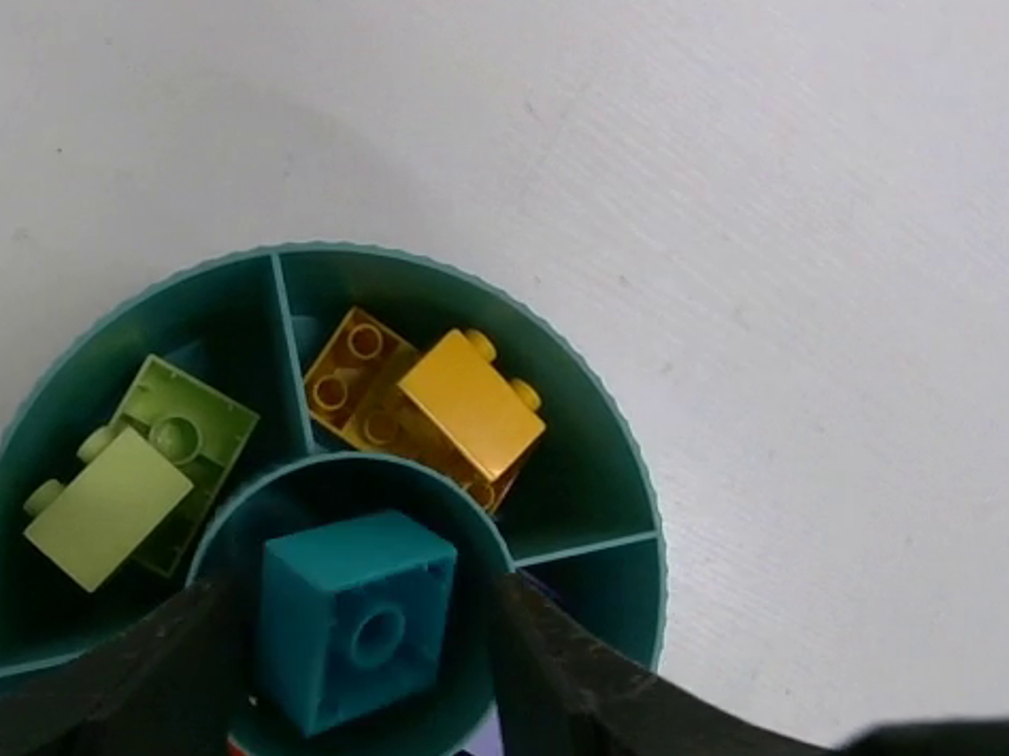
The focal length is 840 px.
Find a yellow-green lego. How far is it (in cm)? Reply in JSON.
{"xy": [94, 520], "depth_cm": 17.8}
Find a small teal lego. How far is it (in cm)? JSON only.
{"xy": [354, 588], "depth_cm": 13.3}
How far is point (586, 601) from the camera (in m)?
0.22
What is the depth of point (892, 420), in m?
0.31
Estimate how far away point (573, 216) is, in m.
0.28
